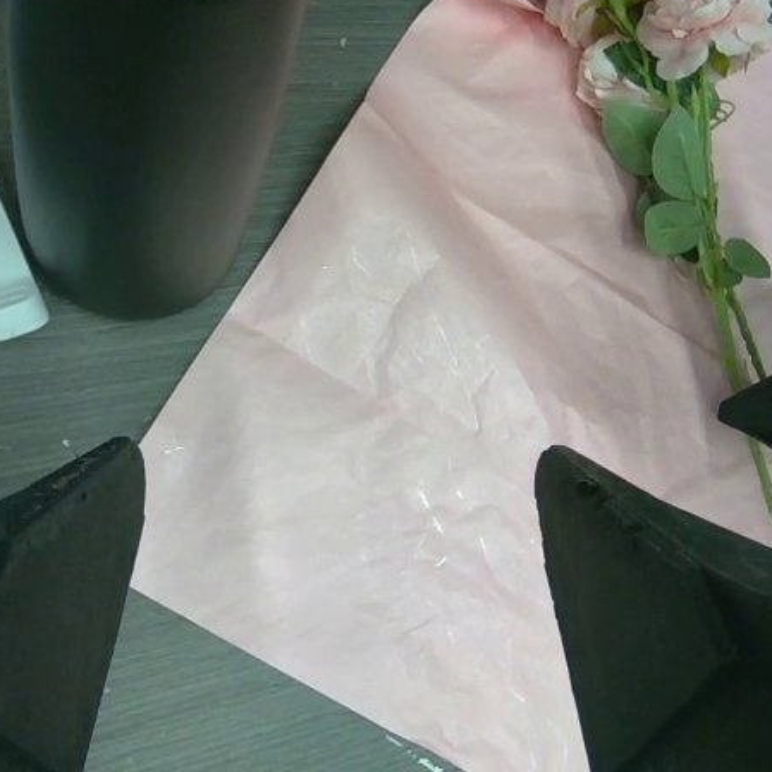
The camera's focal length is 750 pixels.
(1) Under the convention that brightness falls off with distance from the lens in a depth image, which object shows up more brightly, the black vase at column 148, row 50 or the flower at column 710, row 7?
Solution: The black vase.
(2) If you ran a tape measure from the lens to each object, which of the flower at column 710, row 7 or the black vase would give the smaller reading?
Solution: The black vase.
(3) Going left to right through the image, is the black vase the first of the flower at column 710, row 7 and the black vase you would count?
Solution: Yes.
(4) If the image were flipped horizontally, which would be further left, the flower at column 710, row 7 or the black vase?
Solution: The flower.
